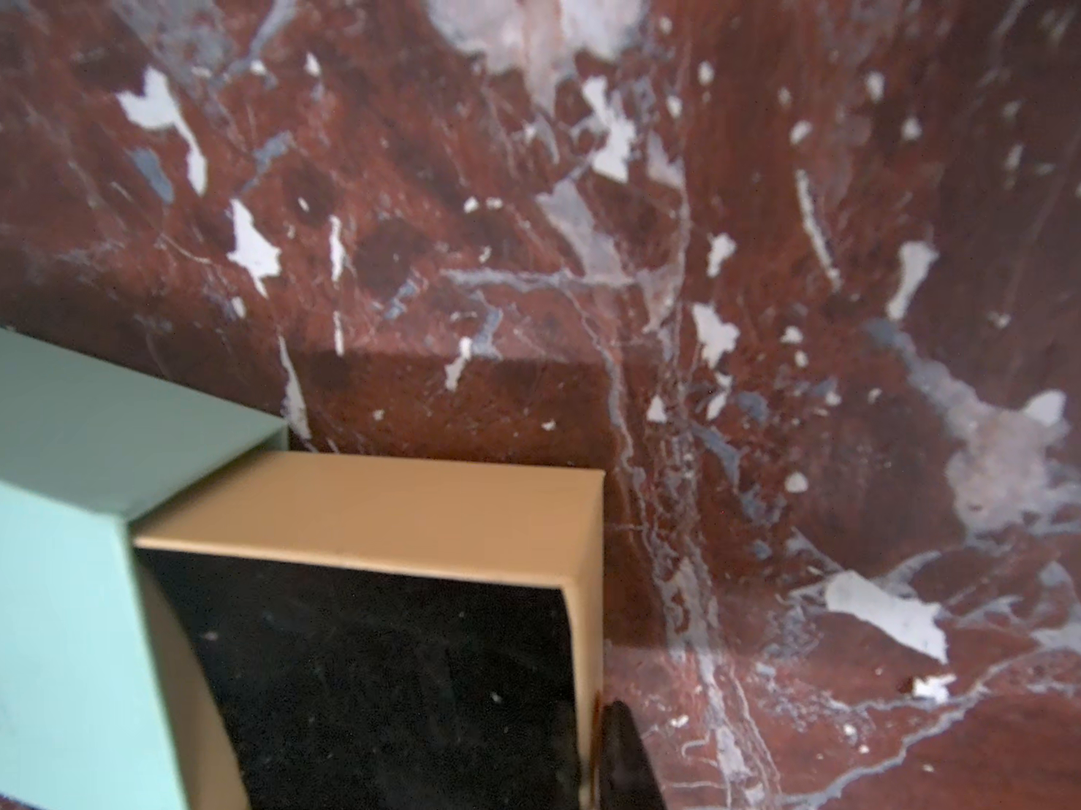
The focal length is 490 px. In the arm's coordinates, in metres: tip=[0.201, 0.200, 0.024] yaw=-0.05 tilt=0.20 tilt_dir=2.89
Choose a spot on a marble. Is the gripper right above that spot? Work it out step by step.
Marble: at (867, 269)
Where the gripper would land: (589, 721)
Error right in the picture ≈ 0.037 m
Error up in the picture ≈ 0.077 m
Picture right, in the arm's axes = (cos(yaw), sin(yaw)) = (cos(-0.05), sin(-0.05)) = (0.999, -0.050)
Picture up, in the arm's axes = (-sin(yaw), cos(yaw)) = (0.050, 0.999)
Move = error right × picture right + error up × picture up = 0.037 × (0.999, -0.050) + 0.077 × (0.050, 0.999) = (0.041, 0.075) m
Goal = tip + move = (0.201, 0.200) + (0.041, 0.075) = (0.242, 0.275) m
Distance to move = √(0.041² + 0.075²) = 0.085 m
Lined up (within 0.02 m)? 0.085 ≥ 0.02, so no
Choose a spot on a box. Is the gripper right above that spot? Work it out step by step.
Box: at (68, 461)
Where the gripper would land: (589, 721)
Error right in the picture ≈ -0.086 m
Error up in the picture ≈ 0.049 m
Picture right, in the arm's axes = (cos(yaw), sin(yaw)) = (cos(-0.05), sin(-0.05)) = (0.999, -0.050)
Picture up, in the arm's axes = (-sin(yaw), cos(yaw)) = (0.050, 0.999)
Move = error right × picture right + error up × picture up = -0.086 × (0.999, -0.050) + 0.049 × (0.050, 0.999) = (-0.083, 0.053) m
Goal = tip + move = (0.201, 0.200) + (-0.083, 0.053) = (0.118, 0.253) m
Distance to move = √((-0.083)² + 0.053²) = 0.098 m
Lined up (within 0.02 m)? 0.098 ≥ 0.02, so no
